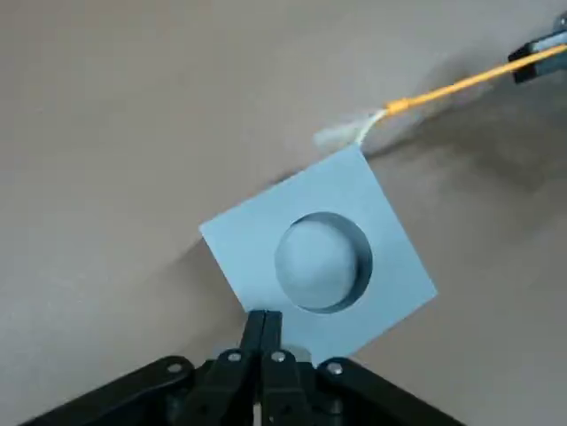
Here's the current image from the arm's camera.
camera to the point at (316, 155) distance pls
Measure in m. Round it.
0.25 m
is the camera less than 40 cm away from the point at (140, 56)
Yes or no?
yes
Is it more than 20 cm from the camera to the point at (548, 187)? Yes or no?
yes
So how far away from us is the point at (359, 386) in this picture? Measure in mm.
94 mm
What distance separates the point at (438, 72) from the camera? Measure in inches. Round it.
11 in
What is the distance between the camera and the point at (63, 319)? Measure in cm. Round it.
22 cm
